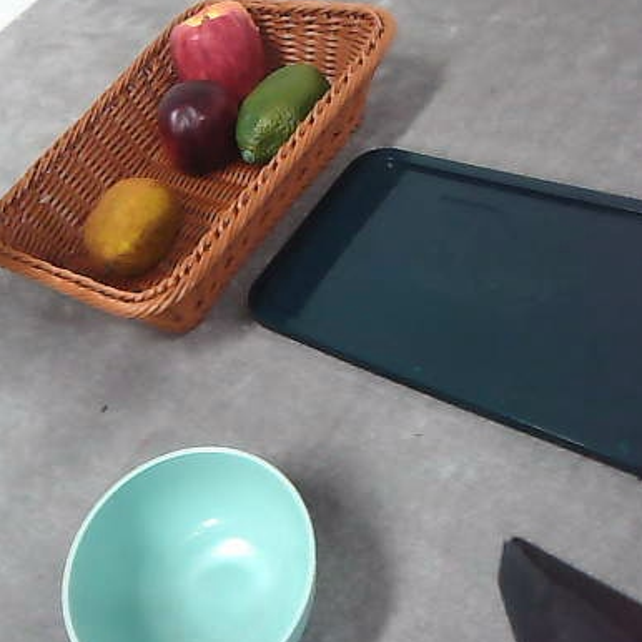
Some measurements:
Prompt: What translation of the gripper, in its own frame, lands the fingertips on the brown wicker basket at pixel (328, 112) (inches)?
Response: right by 2.6 in, then up by 2.4 in, then forward by 15.8 in

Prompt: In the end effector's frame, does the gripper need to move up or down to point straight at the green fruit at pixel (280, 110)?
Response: up

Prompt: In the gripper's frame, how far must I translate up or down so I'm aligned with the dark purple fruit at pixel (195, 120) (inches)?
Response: up by 2.1 in

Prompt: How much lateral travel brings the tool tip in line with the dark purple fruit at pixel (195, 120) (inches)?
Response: left by 0.8 in

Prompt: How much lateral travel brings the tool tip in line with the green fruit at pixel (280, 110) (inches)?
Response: right by 1.5 in

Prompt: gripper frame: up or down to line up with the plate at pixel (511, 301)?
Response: down

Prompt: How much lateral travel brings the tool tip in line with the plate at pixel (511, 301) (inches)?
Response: right by 6.3 in

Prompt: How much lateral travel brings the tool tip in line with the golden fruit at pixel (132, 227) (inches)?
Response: left by 2.4 in

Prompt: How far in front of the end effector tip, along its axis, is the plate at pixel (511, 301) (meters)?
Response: 0.304 m

